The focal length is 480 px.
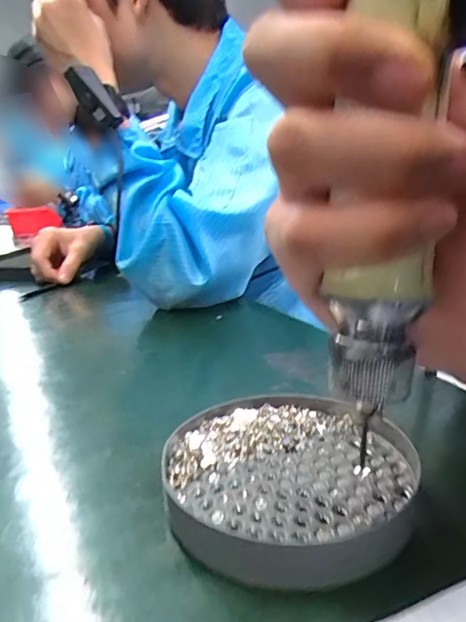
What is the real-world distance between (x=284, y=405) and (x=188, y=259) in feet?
0.902

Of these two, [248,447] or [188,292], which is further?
[188,292]

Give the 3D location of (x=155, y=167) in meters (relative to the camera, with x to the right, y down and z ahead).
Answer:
(-0.085, -0.158, 0.532)

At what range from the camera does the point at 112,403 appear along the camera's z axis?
34.1 centimetres

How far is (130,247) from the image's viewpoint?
1.682 ft

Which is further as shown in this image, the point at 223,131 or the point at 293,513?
the point at 223,131

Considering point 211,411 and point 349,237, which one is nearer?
point 349,237

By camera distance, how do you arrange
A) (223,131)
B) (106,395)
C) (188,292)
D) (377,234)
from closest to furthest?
1. (377,234)
2. (106,395)
3. (188,292)
4. (223,131)

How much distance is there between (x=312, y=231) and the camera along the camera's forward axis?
0.133m

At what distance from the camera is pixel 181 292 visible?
52.7cm

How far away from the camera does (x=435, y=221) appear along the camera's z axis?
0.425 ft

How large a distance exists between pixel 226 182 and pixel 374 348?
42.1 cm

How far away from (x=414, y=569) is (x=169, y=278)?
39.2 centimetres

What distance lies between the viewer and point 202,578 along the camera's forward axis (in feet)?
0.602

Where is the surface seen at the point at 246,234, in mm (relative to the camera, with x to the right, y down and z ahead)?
(14, -82, 514)

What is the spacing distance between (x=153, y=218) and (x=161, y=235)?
0.021 metres

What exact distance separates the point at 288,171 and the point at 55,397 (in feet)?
0.880

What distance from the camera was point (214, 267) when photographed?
51.3cm

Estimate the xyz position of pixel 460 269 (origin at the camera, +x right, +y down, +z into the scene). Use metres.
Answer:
(0.068, -0.012, 0.145)

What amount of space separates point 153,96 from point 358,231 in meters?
0.835

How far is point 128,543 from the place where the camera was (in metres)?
0.203

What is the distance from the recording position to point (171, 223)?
520 mm

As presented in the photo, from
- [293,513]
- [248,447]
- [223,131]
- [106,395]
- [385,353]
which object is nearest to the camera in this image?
[385,353]
